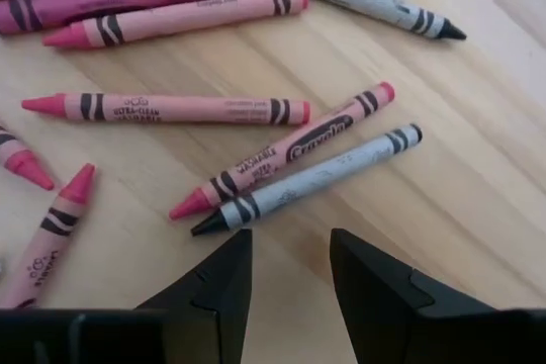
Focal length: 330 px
the slanted crayon @ column 49, row 243 horizontal side vs hand	Left.
the grey crayon @ column 420, row 19 L/R of the gripper	Right.
remaining stroke from the fingertips to the grey crayon @ column 420, row 19	4.9 cm.
